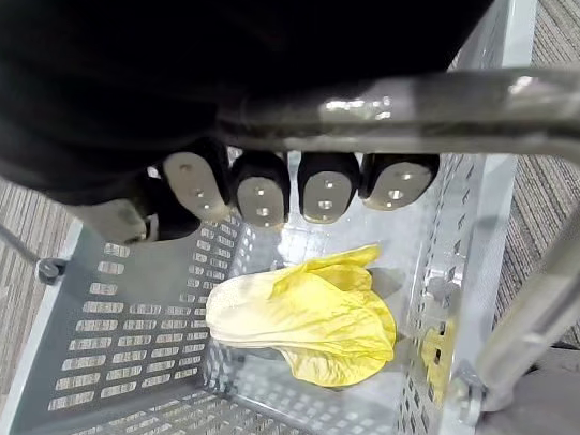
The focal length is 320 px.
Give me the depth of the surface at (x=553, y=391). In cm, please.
Approximately 10.9 centimeters
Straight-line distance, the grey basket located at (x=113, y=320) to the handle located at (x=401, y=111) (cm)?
Approximately 27.7 centimeters
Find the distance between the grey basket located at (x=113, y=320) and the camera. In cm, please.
Approximately 25.3 centimeters
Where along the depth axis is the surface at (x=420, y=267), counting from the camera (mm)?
Approximately 319 millimeters
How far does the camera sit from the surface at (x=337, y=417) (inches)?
Approximately 11.7 inches
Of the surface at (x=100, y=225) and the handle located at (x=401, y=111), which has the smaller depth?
The handle located at (x=401, y=111)
